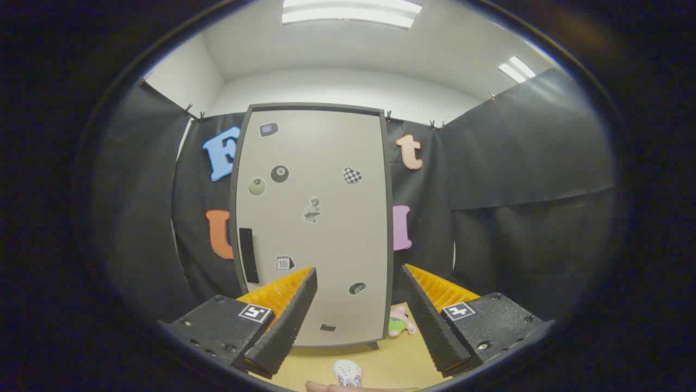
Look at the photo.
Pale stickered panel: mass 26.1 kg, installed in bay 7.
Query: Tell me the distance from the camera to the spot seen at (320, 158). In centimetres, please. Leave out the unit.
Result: 40.7
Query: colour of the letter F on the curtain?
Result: The F is blue.
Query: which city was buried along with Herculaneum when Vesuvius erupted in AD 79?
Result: Pompeii was buried in that eruption.
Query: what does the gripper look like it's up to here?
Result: It seems to be approaching the pale panel with its jaws open, possibly to open it.
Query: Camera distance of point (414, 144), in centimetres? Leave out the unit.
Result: 119.6
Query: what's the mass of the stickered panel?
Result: The stickered panel's mass is 26.1 kg.
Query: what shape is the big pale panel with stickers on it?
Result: It's an upright rectangle.
